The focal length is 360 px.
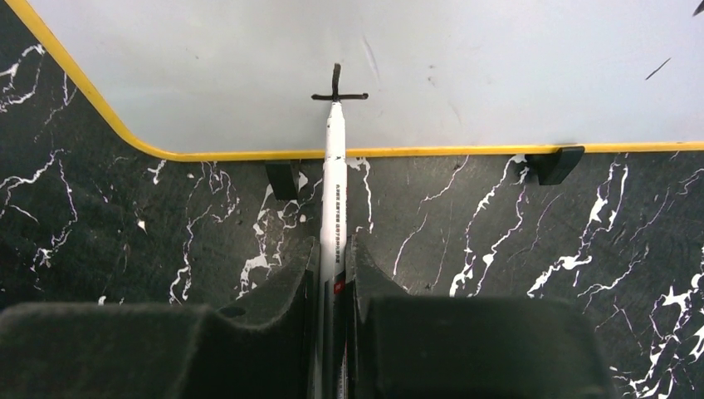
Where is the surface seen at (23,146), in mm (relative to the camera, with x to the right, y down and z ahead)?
(-192, -33, 208)

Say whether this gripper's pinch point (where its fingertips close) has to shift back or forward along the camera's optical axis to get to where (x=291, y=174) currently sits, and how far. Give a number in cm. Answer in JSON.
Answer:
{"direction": "forward", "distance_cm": 3.8}

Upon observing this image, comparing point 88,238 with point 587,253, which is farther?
point 587,253

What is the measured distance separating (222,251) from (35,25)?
5.44 inches

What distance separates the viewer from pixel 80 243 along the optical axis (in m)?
0.217

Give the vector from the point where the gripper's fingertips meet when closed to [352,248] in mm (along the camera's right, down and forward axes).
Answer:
(8, -1, -18)

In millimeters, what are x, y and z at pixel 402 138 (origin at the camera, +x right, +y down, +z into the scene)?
(25, -33, 185)

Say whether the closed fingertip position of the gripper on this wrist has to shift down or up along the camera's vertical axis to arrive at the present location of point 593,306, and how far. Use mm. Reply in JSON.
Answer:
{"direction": "down", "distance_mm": 53}

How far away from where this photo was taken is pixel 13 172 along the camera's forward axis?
210 millimetres

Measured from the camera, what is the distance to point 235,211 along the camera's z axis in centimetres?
22.1

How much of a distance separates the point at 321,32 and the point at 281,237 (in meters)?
0.129

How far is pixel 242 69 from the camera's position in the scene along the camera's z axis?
0.144m

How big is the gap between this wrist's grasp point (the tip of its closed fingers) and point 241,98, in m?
0.076

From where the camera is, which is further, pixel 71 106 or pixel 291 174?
pixel 71 106

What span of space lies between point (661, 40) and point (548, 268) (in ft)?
0.477

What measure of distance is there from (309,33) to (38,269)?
22.1cm

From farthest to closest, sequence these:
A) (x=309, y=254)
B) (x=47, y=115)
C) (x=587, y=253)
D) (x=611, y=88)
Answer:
(x=587, y=253)
(x=47, y=115)
(x=611, y=88)
(x=309, y=254)

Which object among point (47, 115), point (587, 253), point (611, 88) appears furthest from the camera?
point (587, 253)

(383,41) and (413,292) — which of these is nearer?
(383,41)

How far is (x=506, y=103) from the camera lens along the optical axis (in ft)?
0.549

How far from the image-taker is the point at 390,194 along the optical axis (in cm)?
22.5

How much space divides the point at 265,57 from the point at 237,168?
0.303 feet

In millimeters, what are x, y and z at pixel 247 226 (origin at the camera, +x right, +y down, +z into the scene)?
(-65, 14, 222)

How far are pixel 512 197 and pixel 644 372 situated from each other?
6.43 inches

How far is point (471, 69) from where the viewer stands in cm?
14.9

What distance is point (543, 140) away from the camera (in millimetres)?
192

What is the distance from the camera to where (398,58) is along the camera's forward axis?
143mm
